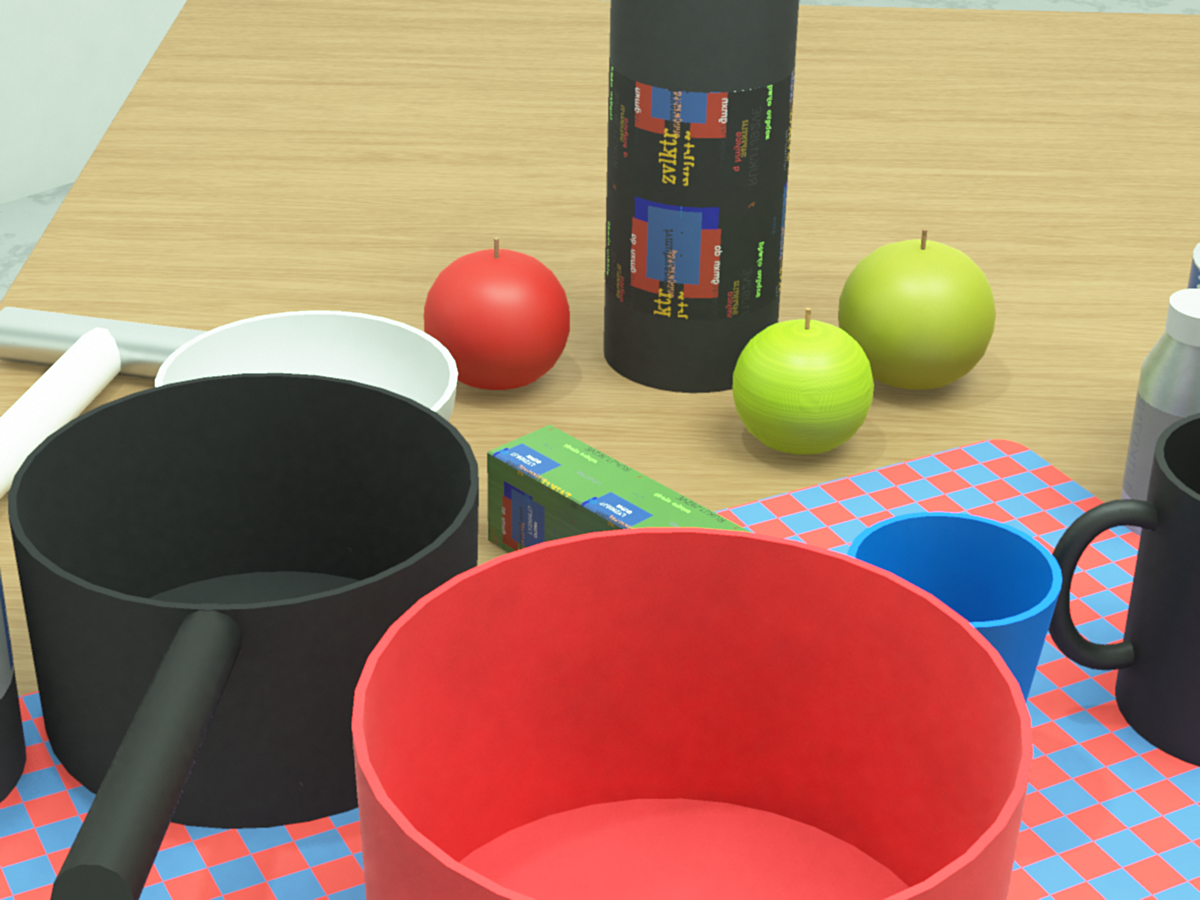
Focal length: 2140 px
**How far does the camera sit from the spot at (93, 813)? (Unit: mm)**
580

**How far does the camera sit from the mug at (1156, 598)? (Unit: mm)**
787

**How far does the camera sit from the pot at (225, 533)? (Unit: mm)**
882

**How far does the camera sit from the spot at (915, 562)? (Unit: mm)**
780

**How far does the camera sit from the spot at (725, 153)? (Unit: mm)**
988

